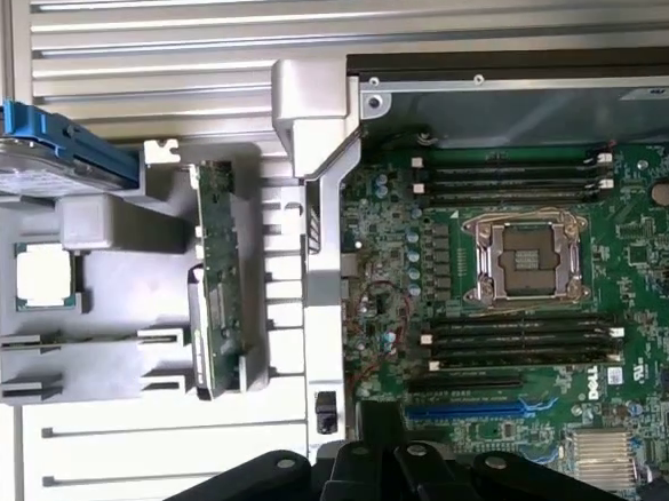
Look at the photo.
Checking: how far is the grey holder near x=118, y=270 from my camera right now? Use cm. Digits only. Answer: 37.4
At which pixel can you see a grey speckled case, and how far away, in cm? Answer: Not in this picture
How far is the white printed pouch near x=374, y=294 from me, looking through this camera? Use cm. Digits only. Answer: White printed pouch not visible
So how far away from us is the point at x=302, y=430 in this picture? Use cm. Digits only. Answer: 37.5
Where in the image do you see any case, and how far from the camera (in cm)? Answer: x=312, y=118, 21.4 cm
